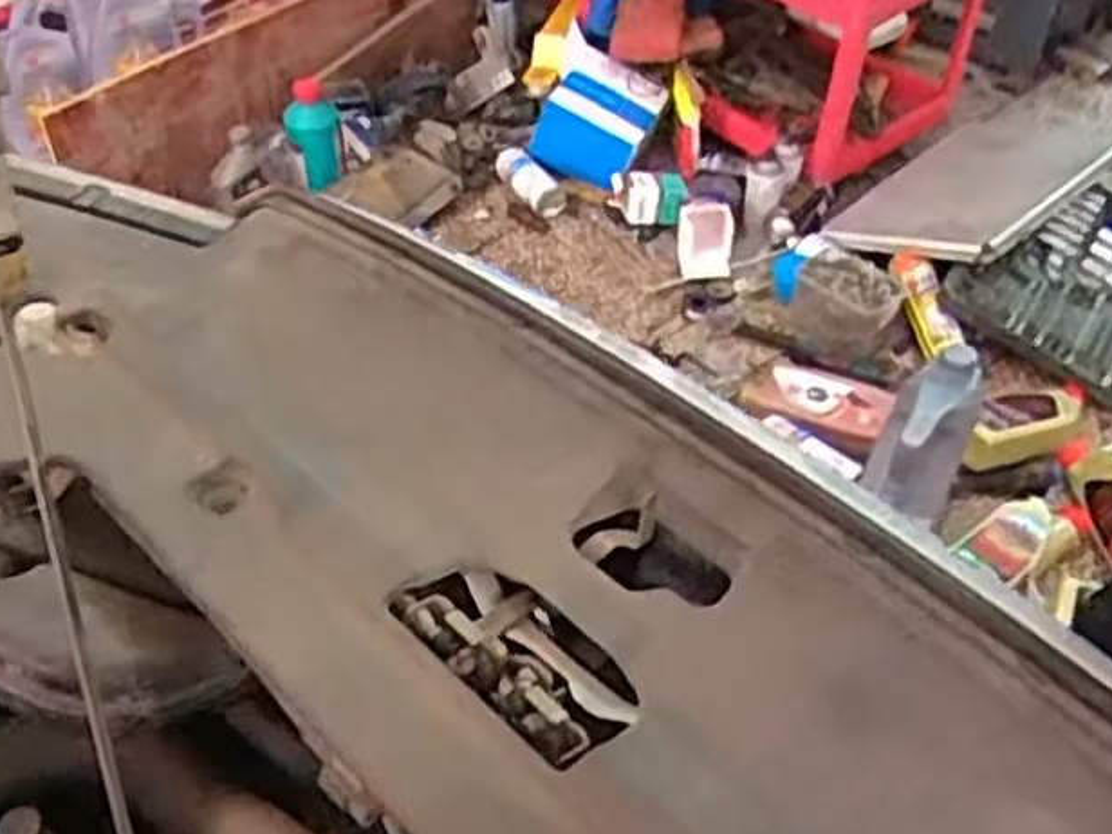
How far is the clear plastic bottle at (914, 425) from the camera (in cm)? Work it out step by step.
Endpoints: (971, 347), (894, 509)
True span: about 21.8 cm
Apparent span = sqrt((971 - 894)^2 + (509 - 347)^2) = 179 px
Focal length: about 1200 px
Distance from the camera = focal length * true span / apparent span = 1200 * 21.8 / 179 = 146.1 cm
